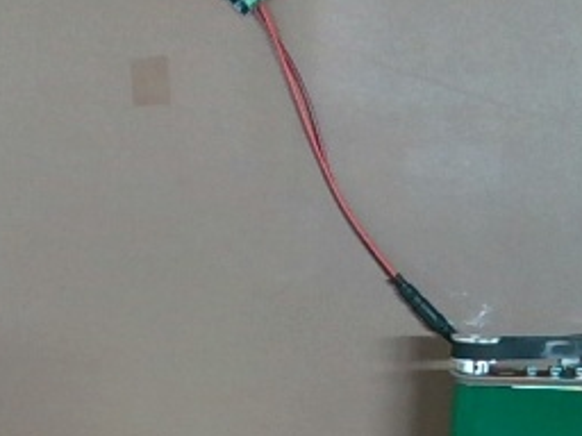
the point at <167, 35> distance to camera (millimetres) = 571
camera-to-point at <319, 21> distance (millimetres) = 580
the point at <80, 185> camera range (millimetres) = 566
the point at <128, 64> distance from viewpoint (millimetres) = 569
estimated 3D distance, the point at <453, 82> to the point at <167, 35> (millimetres) = 182
3D distance between the point at <76, 51> and the point at <148, 232> (millimetres) = 123
the point at <453, 82> depth (millimetres) = 589
the point at <76, 51> range from camera (millimetres) = 566
